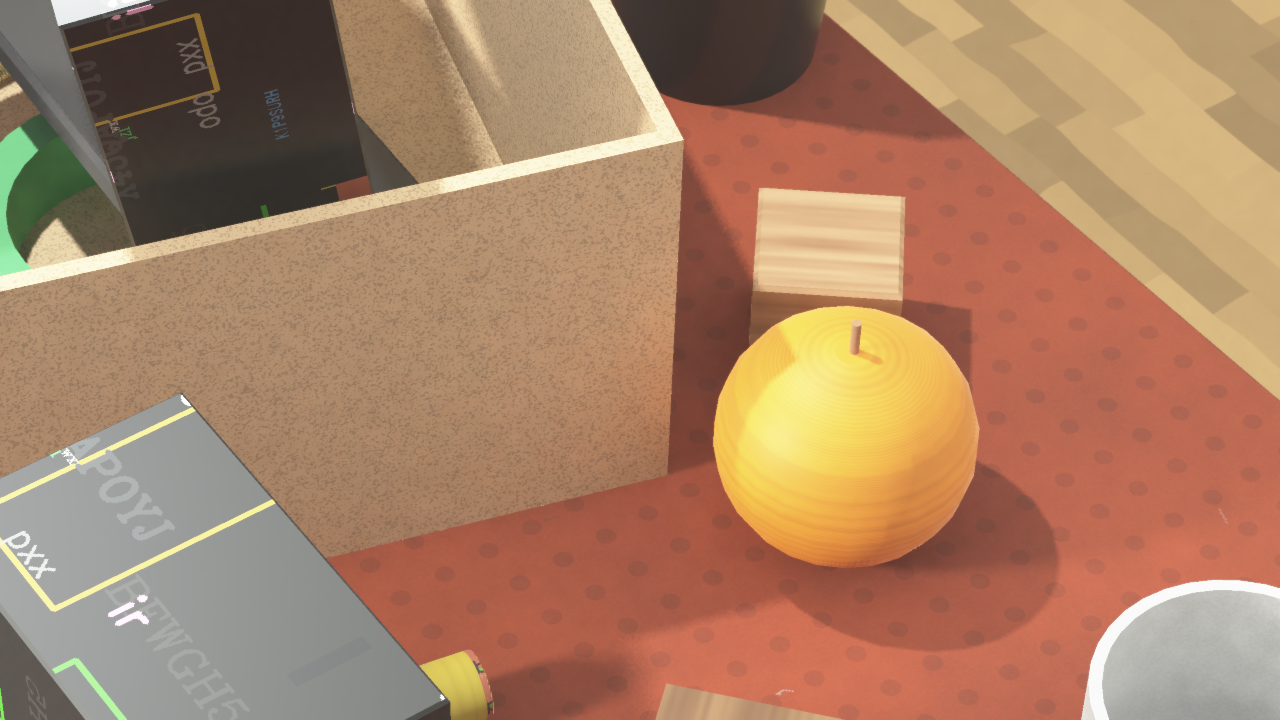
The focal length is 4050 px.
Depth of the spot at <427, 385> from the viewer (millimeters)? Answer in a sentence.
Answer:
The depth of the spot at <427, 385> is 1008 millimeters.
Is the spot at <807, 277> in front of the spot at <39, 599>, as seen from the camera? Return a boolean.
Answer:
false
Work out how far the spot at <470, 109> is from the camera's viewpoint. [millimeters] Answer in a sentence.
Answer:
Seen from the camera, the spot at <470, 109> lies at a depth of 1157 millimeters.
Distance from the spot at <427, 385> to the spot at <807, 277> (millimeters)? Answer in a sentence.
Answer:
The distance from the spot at <807, 277> to the spot at <427, 385> is 114 millimeters.
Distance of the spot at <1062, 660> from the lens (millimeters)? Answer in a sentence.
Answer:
The distance between the lens and the spot at <1062, 660> is 1024 millimeters.
